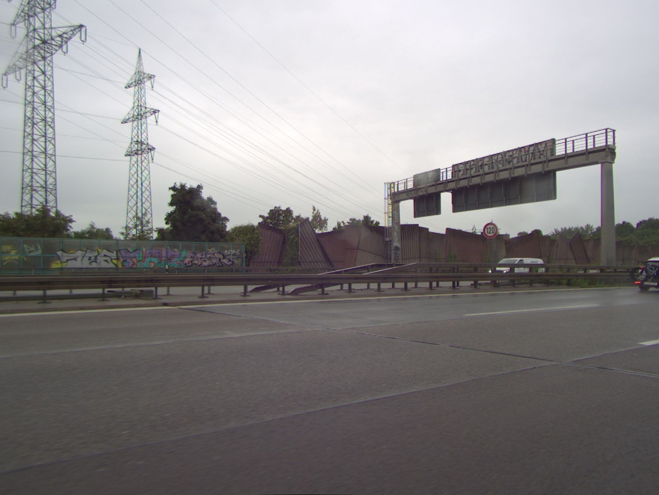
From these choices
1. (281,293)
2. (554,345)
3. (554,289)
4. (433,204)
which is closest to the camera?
(554,345)

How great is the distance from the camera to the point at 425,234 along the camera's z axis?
45761mm

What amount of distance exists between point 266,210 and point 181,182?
32.3 ft

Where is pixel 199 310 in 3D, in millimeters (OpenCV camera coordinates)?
(-3014, 1394, 9219)

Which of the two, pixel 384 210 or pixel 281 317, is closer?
pixel 281 317

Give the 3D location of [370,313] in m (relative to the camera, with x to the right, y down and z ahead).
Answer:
(0.93, 1.45, 9.29)

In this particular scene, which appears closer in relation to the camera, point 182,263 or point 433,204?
point 182,263

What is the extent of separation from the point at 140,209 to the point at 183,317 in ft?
104

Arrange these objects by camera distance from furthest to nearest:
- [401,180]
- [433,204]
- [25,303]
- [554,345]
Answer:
[401,180] → [433,204] → [25,303] → [554,345]

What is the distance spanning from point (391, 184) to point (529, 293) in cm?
2731

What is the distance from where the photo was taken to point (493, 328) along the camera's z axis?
813 cm

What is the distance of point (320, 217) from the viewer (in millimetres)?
48670

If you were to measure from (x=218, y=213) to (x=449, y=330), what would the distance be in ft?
113

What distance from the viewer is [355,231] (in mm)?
41210

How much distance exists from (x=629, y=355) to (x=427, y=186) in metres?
32.5

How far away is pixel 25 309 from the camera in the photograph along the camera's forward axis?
8724 millimetres

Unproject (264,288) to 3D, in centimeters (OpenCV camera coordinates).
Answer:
(-223, 136, 1365)

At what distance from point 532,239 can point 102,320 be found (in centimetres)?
5700

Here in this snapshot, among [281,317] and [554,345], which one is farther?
[281,317]

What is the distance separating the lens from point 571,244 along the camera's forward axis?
6005cm

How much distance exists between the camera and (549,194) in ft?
96.4

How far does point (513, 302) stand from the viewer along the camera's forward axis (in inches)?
482

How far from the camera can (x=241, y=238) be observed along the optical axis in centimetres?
3405
